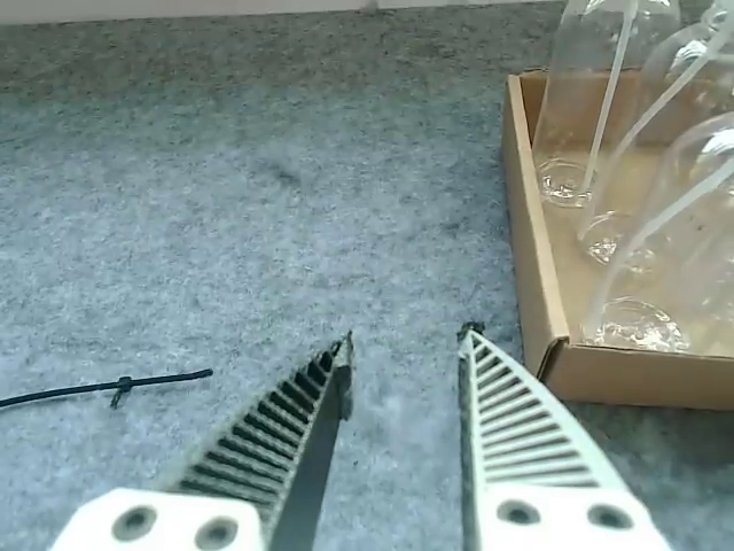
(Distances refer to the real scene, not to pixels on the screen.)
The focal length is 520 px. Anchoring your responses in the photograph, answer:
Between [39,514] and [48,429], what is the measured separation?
31mm

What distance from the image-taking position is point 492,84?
31.6 cm

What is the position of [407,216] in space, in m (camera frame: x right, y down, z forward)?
(0.020, -0.028, 0.250)

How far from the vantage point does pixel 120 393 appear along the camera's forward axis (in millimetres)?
199

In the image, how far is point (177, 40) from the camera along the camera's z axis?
1.223ft

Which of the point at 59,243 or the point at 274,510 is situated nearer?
the point at 274,510

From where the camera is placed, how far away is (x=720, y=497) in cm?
16.4

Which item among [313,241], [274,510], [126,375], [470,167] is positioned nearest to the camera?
[274,510]

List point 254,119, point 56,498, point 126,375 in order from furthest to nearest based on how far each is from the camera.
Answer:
point 254,119, point 126,375, point 56,498

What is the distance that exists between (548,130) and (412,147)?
73mm

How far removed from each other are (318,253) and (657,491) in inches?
6.22

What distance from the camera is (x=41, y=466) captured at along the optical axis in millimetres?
185

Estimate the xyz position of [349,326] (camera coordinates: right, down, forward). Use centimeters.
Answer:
(-0.7, 2.1, 21.3)

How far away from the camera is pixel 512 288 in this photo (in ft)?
0.72

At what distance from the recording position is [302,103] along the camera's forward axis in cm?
31.5

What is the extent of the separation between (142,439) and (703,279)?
0.23 m

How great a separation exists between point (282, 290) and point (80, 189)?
137 millimetres

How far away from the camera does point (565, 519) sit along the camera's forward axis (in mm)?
73

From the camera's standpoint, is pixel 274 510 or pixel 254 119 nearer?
pixel 274 510

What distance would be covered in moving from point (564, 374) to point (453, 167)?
136 mm

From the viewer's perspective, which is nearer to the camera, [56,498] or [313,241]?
[56,498]

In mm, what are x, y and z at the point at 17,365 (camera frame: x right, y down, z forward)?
(-142, 37, 212)

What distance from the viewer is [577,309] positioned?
0.21 meters
